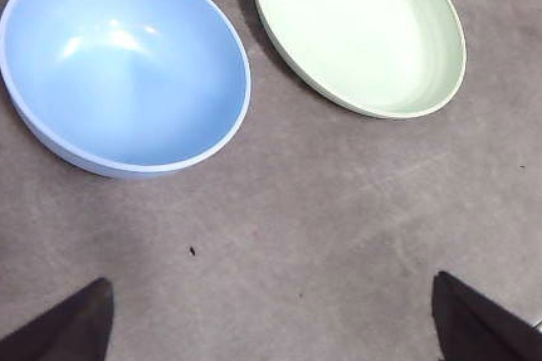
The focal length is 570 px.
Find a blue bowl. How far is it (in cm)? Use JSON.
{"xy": [123, 66], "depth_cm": 36.0}
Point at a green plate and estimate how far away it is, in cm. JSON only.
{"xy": [356, 14], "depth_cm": 48.9}
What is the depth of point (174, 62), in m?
0.37
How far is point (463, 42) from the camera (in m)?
0.50
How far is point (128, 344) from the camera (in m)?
0.30
